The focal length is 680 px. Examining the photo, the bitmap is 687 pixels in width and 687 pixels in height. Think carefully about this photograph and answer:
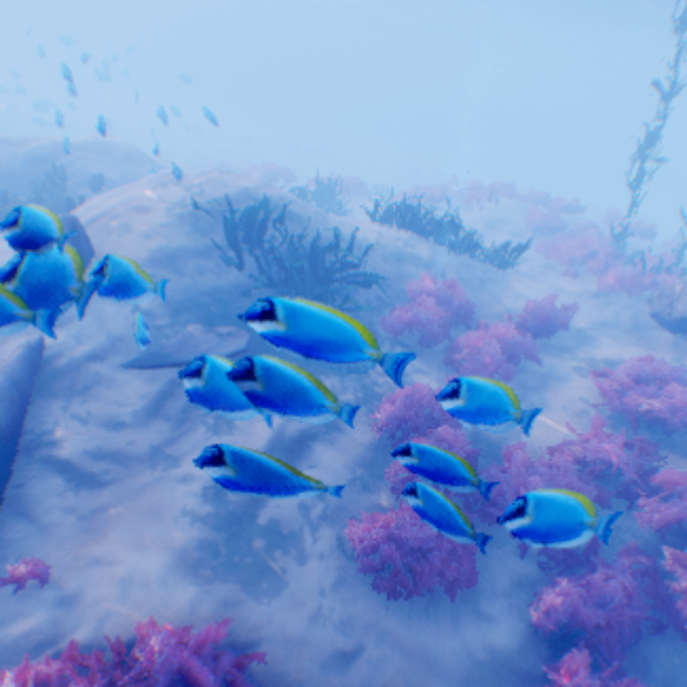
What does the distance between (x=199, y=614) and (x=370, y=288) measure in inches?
281

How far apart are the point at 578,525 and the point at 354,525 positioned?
4.00m

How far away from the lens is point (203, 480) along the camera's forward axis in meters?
8.00

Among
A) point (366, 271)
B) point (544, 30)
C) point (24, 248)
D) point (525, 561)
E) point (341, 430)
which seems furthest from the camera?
point (544, 30)

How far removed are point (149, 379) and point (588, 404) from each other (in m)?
6.84

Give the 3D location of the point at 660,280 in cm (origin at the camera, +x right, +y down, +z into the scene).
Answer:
(810, -151, 1714)

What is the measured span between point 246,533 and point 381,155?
61.9m

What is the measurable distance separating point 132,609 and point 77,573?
0.72m

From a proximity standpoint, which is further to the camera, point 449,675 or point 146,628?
point 449,675

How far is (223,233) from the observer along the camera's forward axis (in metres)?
12.2

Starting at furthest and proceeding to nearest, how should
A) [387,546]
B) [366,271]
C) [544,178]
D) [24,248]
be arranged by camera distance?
[544,178] > [366,271] > [387,546] > [24,248]

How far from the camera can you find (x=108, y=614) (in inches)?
254

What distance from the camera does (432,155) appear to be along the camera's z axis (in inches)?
3097

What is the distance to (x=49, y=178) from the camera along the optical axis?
18.4 meters

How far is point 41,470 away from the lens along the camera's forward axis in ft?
25.9

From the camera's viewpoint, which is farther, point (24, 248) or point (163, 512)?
point (163, 512)

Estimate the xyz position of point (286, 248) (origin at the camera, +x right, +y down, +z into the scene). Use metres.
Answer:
(-0.91, -1.47, 11.69)

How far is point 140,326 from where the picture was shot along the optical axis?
7669 millimetres

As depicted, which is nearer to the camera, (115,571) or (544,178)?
(115,571)

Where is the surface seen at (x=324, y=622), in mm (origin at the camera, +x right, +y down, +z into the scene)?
(-200, 3030, 6942)

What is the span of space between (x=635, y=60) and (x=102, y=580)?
264 ft

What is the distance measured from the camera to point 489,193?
2608 centimetres

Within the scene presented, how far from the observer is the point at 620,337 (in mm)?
13916
